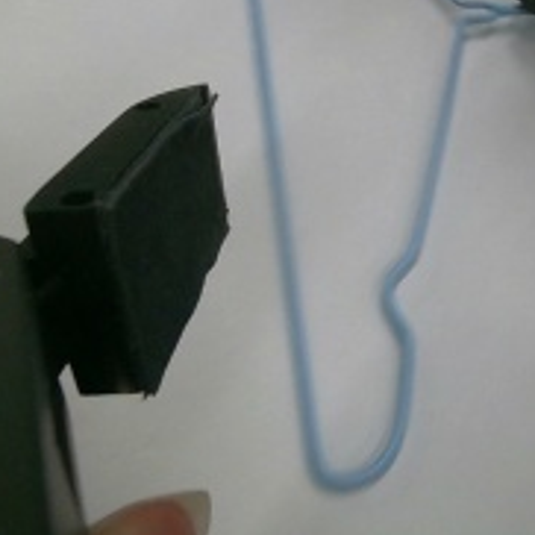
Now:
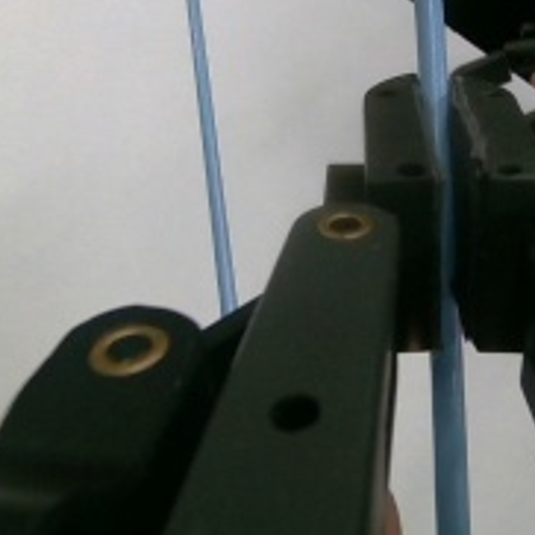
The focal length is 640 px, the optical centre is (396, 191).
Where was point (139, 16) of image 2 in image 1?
out of view
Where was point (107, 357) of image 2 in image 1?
on the gripper
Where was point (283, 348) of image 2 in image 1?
on the gripper
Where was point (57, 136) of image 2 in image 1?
out of view
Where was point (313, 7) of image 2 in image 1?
out of view
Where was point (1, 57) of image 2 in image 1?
out of view
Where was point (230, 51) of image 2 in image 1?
out of view
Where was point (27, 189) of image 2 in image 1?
out of view
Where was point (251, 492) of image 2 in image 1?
on the gripper
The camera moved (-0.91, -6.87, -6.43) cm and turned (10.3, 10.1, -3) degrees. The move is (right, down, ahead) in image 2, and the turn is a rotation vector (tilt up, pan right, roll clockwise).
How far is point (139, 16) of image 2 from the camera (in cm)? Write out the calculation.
Same point in image 1: out of view, so can't triangulate
Depth by eye ~ 45.4 cm
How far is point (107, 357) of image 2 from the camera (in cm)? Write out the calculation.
Same point in image 1: it moves with the camera, so can't triangulate
Depth by eye ~ 6.0 cm
